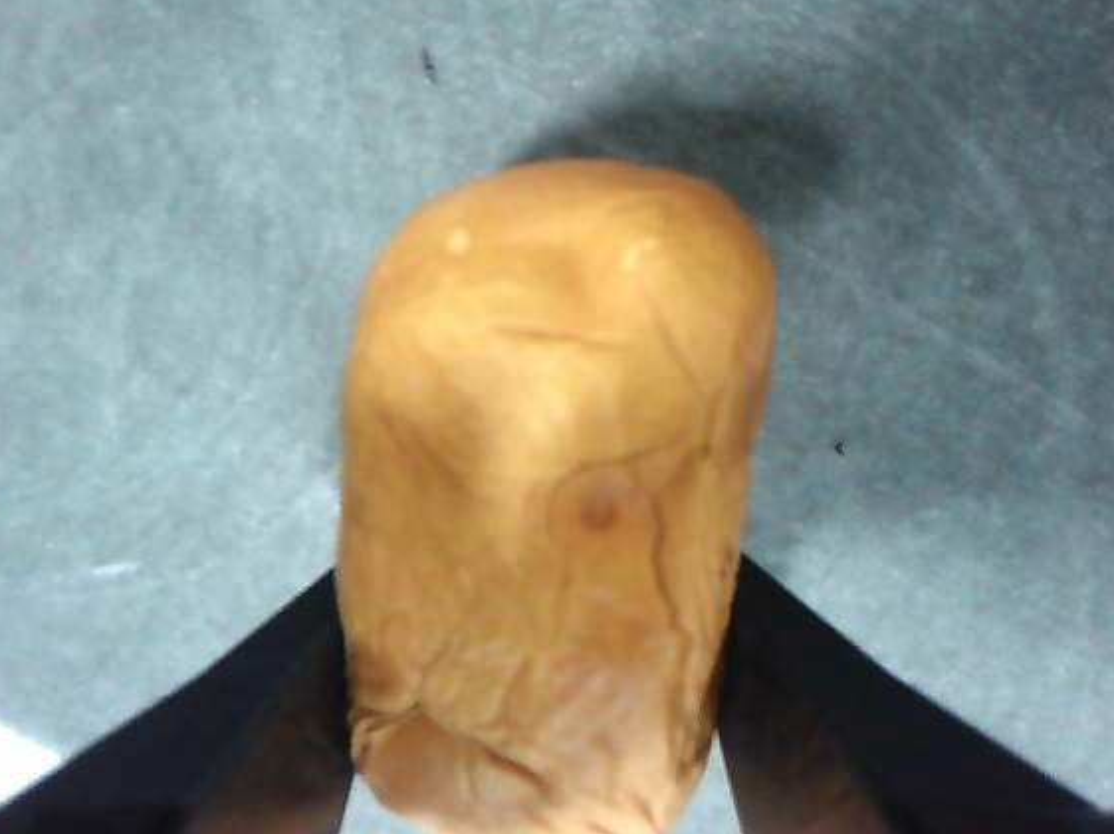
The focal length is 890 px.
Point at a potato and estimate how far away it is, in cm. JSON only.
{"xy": [554, 391], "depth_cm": 8.1}
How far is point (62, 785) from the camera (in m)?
0.070
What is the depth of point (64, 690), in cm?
16.2
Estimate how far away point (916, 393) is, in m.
0.127
